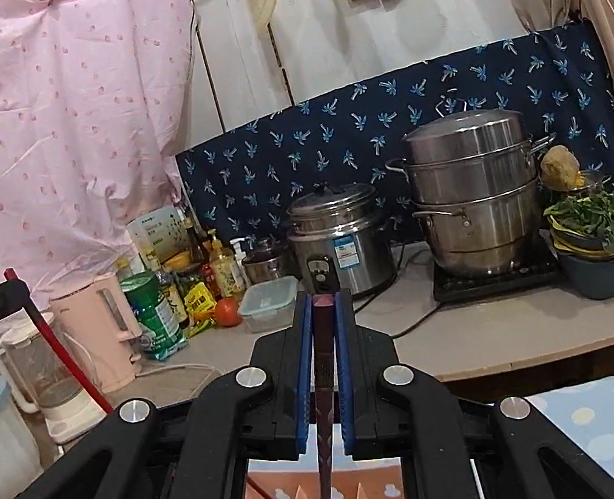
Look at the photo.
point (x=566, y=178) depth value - 68 centimetres
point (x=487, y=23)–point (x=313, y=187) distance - 77 centimetres
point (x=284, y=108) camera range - 110 centimetres
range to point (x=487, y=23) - 91 centimetres
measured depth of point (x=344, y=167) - 111 centimetres
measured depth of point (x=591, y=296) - 56 centimetres
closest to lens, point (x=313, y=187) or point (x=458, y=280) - point (x=458, y=280)
